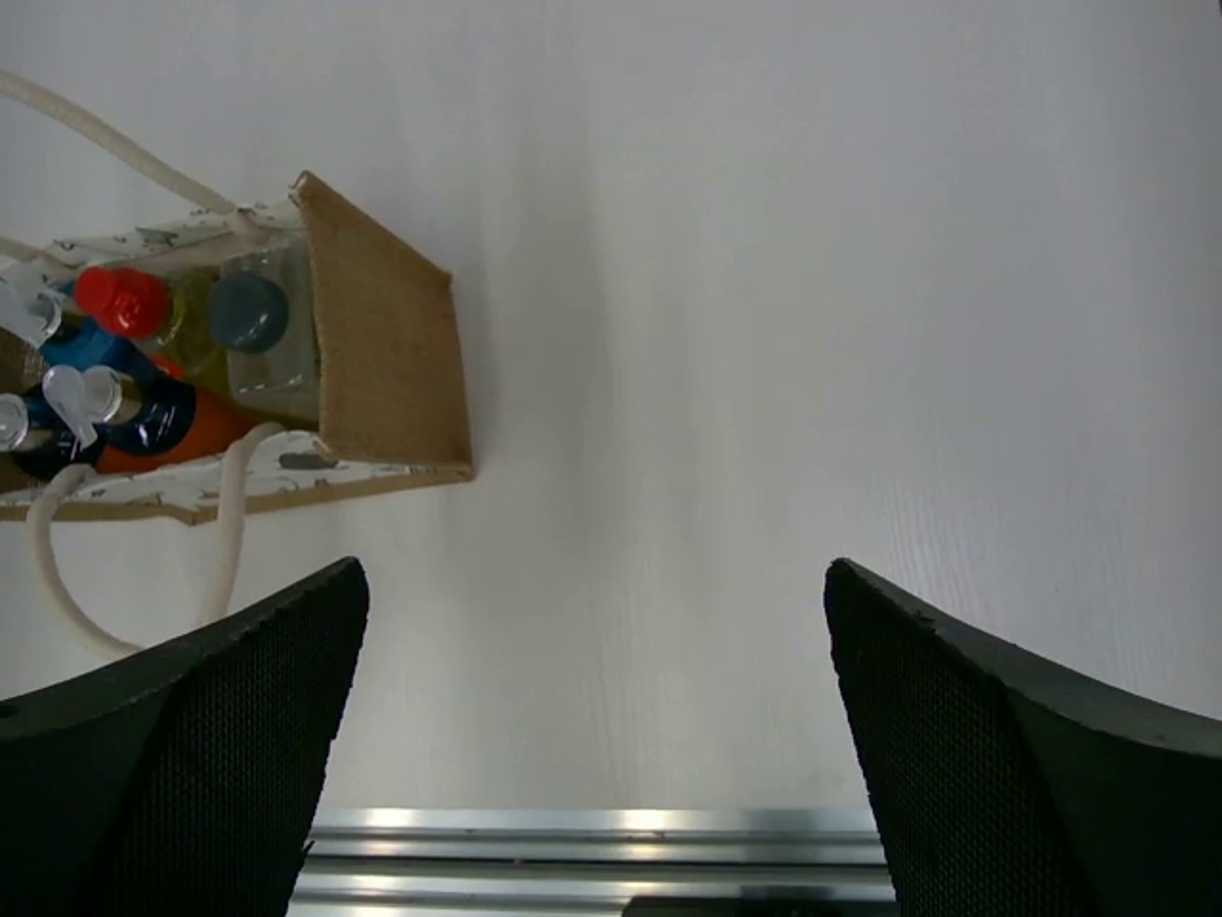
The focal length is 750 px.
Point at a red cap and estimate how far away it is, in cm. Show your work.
Pixel: (125, 300)
Edge pixels: (111, 330), (131, 270)
Span in the image = √((131 − 111)² + (330 − 270)²) = 63 px
Real span ≈ 2.7 cm
Distance = focal length × real span / span in the image = 750 × 2.7 / 63 = 32.1 cm
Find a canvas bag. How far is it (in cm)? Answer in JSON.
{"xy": [392, 402], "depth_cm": 39.6}
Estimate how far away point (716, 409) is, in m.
0.46
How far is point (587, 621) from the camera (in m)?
0.47
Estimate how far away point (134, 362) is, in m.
0.38
